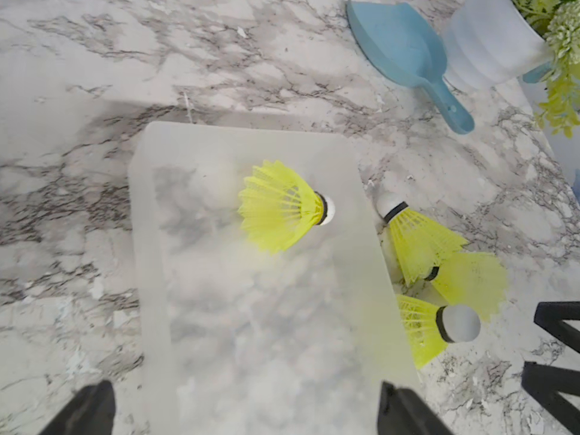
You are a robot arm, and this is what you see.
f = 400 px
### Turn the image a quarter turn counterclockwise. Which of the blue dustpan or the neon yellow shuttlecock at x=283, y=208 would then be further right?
the neon yellow shuttlecock

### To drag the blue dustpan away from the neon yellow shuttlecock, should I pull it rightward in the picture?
yes

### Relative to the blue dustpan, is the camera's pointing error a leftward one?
yes

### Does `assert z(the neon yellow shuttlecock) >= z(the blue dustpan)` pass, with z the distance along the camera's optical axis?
no

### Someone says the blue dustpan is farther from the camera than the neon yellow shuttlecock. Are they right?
yes

